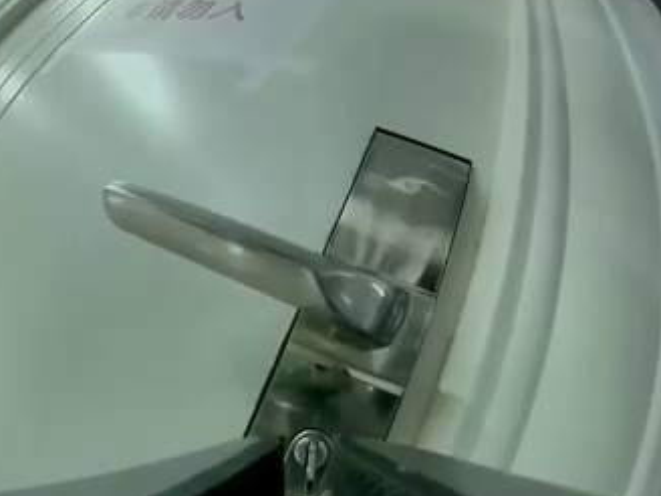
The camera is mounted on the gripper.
What's the camera depth reading for the steel lever handle? (Unit: inches)
Answer: About 4 inches.
Can you tell whether the steel lever handle is broader than 1.3 inches? Answer yes or no.
Answer: No.
Work out which of the small silver key and the white door is closer to the camera.
Answer: The small silver key.
